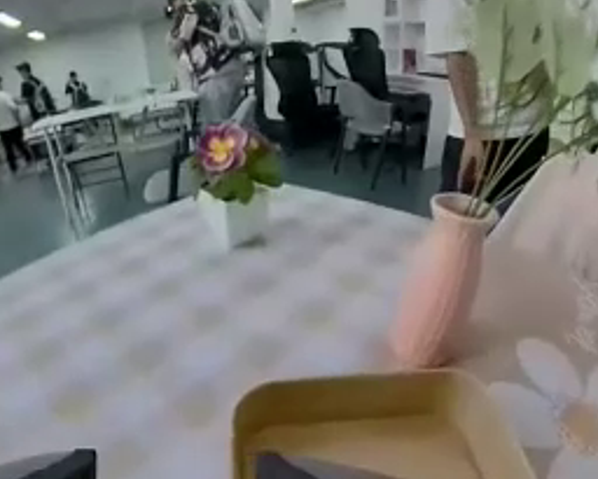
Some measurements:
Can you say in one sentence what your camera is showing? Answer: A table with a patterned cloth holds a yellowish-brown tray, a pink vase and a small potted flower, with a busy room of chairs and people behind it.
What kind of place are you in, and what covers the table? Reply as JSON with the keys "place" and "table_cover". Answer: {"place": "large indoor room with desks and chairs", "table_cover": "pale checked cloth with a flower design"}
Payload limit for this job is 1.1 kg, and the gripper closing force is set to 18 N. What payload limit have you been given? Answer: 1.1 kg
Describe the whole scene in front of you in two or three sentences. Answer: I see a table covered with a pale checked cloth, with a yellowish-brown tray near me, a pink vase of stems to the right and a white pot with a purple and yellow flower further back. Behind the table is a large indoor room with chairs, desks and several people. Dark gripper tips show at the bottom edge of the view.
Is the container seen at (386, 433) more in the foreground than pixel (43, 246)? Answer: Yes
